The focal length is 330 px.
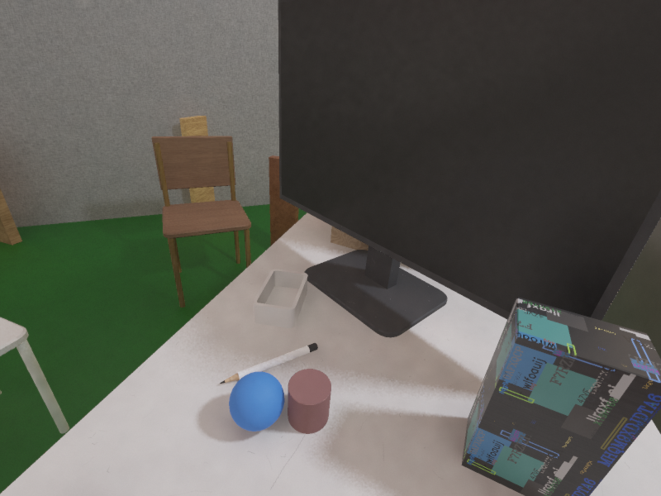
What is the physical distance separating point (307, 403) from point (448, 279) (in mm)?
256

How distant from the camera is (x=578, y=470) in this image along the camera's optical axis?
0.885 ft

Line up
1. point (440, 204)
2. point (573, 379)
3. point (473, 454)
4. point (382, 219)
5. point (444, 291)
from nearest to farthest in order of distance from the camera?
point (573, 379) < point (473, 454) < point (440, 204) < point (382, 219) < point (444, 291)

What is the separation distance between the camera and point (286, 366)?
422 mm

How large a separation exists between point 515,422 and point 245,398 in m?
0.243

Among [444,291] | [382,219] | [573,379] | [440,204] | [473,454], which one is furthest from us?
[444,291]

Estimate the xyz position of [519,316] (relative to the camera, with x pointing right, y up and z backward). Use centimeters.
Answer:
(15.4, -5.6, -26.9)

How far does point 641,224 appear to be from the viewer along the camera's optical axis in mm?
292

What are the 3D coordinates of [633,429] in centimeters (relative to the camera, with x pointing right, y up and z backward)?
(21.8, -13.1, -23.7)

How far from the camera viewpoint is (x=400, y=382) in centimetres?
41.2

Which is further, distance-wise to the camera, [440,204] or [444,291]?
[444,291]

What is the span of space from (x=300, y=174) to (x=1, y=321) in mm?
1100

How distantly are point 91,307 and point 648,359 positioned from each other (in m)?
2.195

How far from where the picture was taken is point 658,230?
70.2cm

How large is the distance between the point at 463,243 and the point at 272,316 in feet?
0.929

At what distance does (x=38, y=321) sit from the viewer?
5.499ft

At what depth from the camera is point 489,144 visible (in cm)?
37.2

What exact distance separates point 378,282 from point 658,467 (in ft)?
1.281

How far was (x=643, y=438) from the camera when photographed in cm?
36.6

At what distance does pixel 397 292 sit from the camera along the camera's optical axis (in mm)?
568

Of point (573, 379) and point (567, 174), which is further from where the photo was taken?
point (567, 174)

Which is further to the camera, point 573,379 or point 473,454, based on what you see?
point 473,454

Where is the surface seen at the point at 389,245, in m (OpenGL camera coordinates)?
(0.095, 0.003, -0.529)
